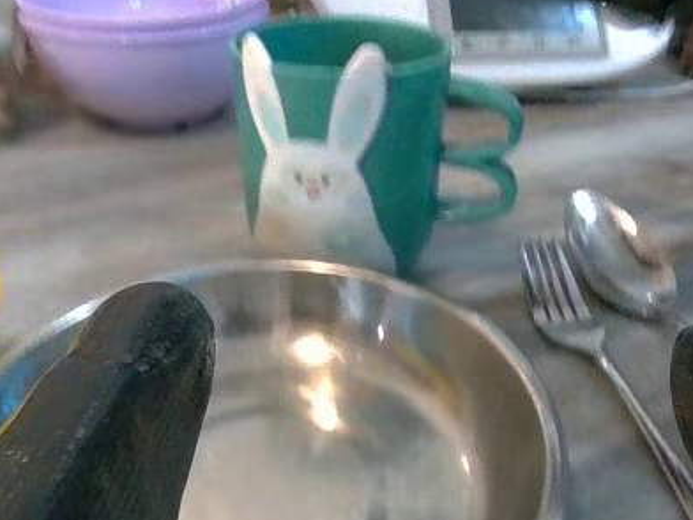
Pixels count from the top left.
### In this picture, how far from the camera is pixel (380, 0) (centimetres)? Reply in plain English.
45 cm or so.

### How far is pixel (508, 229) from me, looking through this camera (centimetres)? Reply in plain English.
33 cm from the camera.

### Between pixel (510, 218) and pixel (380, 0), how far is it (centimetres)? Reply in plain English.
About 19 cm apart.

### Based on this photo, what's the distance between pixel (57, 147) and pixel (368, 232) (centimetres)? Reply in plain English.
Best guess: 23 cm.

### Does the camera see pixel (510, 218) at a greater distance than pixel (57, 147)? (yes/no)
No

